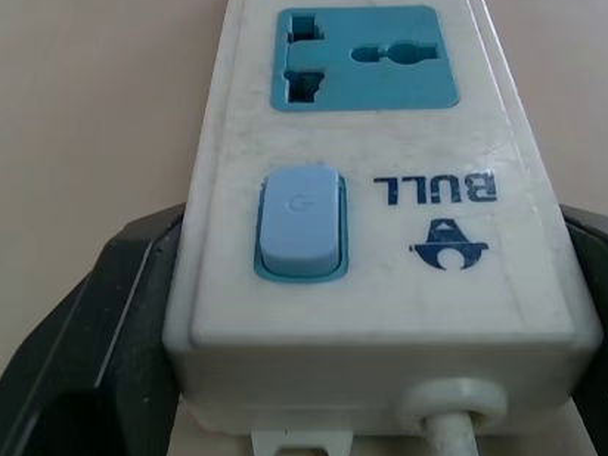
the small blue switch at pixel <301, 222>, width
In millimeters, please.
roughly 12 millimeters
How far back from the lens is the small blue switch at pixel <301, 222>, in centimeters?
Its depth is about 8.1 centimeters.
